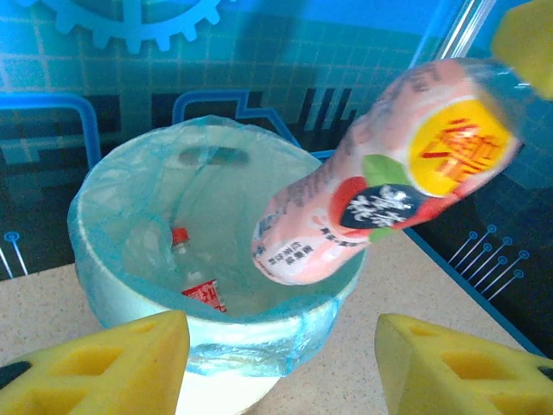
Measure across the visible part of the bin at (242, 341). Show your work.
Real size ≈ 26.7 cm
Edge pixels: (129, 140), (305, 362)
Size in the image = √((305 − 129)² + (362 − 140)²) = 283 px
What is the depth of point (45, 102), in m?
0.38
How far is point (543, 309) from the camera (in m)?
0.64
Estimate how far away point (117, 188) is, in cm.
32.6
